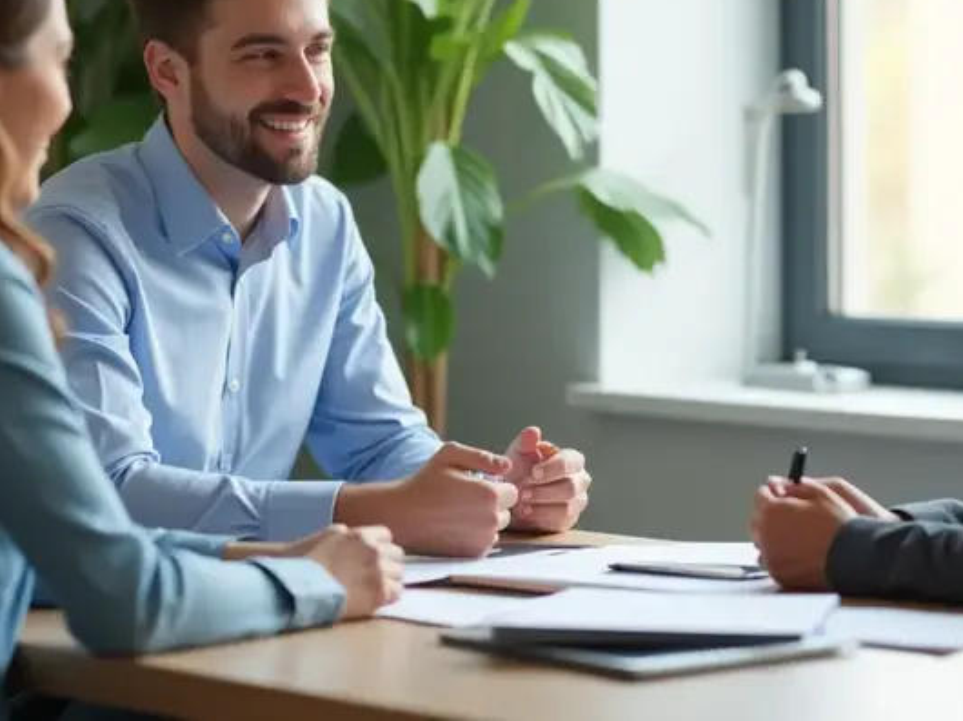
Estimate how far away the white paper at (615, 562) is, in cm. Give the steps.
Opposite edges: (454, 572), (766, 572)
True size ≈ 25.3 cm
Apparent size = 766 - 454 = 312 px
Focal length ≈ 3850 px
Distance from the camera = focal length × true size / apparent size = 3850 × 25.3 / 312 = 312.2 cm
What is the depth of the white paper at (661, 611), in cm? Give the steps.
Opposite edges: (501, 611), (829, 615)
True size ≈ 24.2 cm
Apparent size = √((829 - 501)² + (615 - 611)²) = 328 px
Distance from the camera = focal length × true size / apparent size = 3850 × 24.2 / 328 = 284.1 cm
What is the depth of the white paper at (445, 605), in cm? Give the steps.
Opposite edges: (380, 615), (528, 597)
True size ≈ 11.5 cm
Apparent size = √((528 - 380)² + (615 - 597)²) = 149 px
Distance from the camera = focal length × true size / apparent size = 3850 × 11.5 / 149 = 297.1 cm
